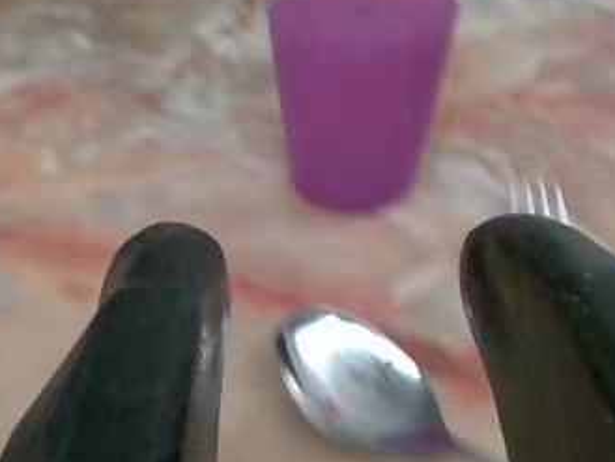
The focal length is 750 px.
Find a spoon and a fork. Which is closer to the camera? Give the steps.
Spoon: at (361, 382), depth ≈ 22.4 cm
Fork: at (539, 199), depth ≈ 32.5 cm
Comparison: 22.4 < 32.5
Closer to the camera: spoon
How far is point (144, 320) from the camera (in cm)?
7.1
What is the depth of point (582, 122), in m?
0.384
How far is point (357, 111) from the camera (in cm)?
28.4
